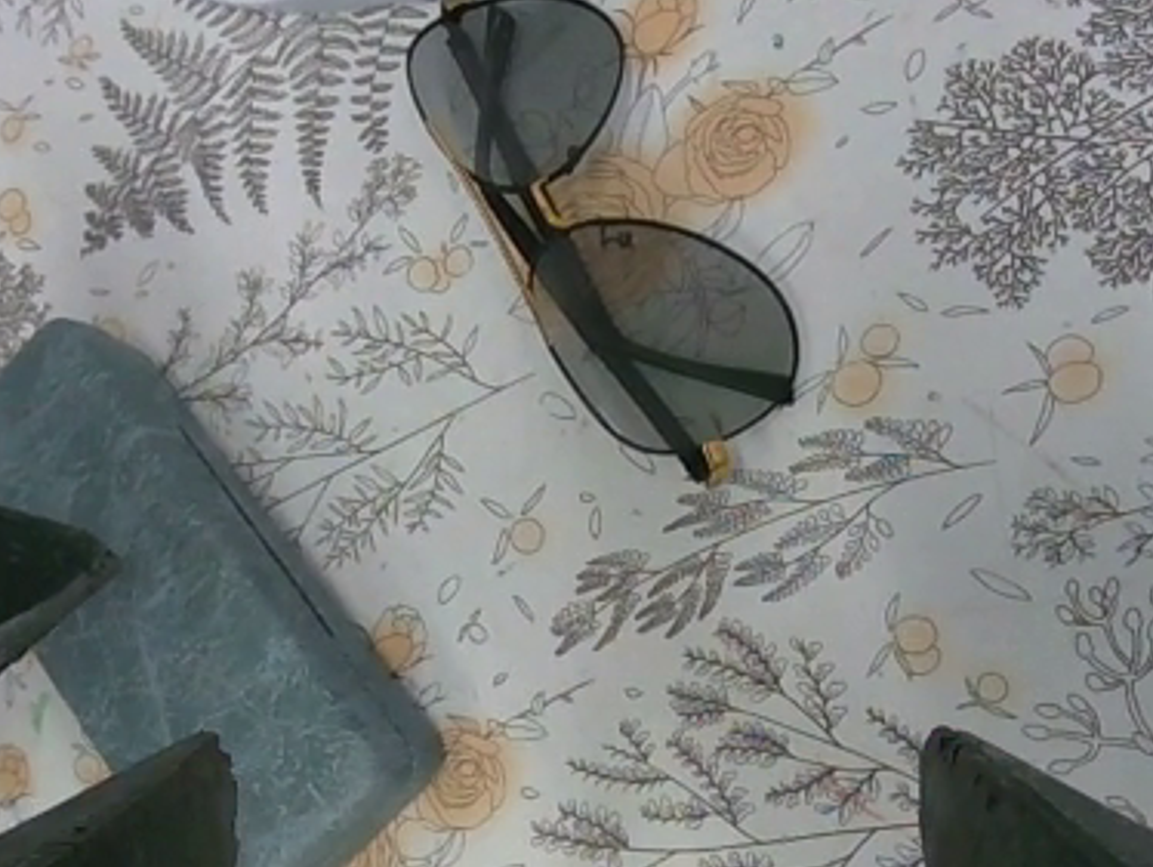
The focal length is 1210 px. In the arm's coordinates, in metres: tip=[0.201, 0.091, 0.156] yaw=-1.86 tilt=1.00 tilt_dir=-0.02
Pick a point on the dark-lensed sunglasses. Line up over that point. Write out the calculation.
Dark-lensed sunglasses: pixel (605, 232)
Going straight down, the gripper lands at: (819, 737)
Offset right in the picture ≈ -0.046 m
Offset up in the picture ≈ 0.122 m
Picture right, in the arm's axes = (cos(yaw), sin(yaw)) = (cos(-1.86), sin(-1.86)) = (-0.285, -0.958)
Picture up, in the arm's axes = (-sin(yaw), cos(yaw)) = (0.958, -0.285)
Move = offset right × picture right + offset up × picture up = -0.046 × (-0.285, -0.958) + 0.122 × (0.958, -0.285) = (0.130, 0.009) m
New position = tip + move = (0.201, 0.091) + (0.130, 0.009) = (0.331, 0.100) m
Length of the move = √(0.130² + 0.009²) = 0.130 m
Lined up already (within 0.02 m)? 0.130 ≥ 0.02, so no
